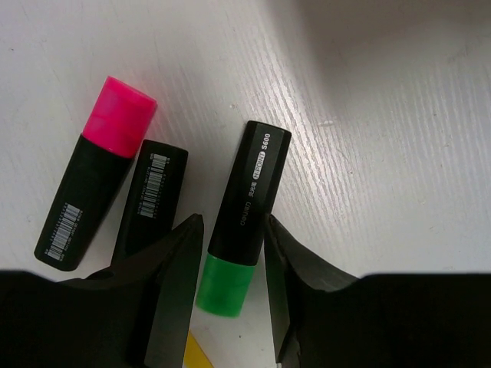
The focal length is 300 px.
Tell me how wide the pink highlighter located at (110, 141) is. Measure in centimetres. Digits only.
2.7
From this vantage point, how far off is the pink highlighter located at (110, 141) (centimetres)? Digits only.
14.5
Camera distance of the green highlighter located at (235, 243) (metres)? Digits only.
0.155
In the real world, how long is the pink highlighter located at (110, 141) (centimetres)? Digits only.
10.3
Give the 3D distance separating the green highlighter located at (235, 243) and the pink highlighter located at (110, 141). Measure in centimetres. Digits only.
8.0
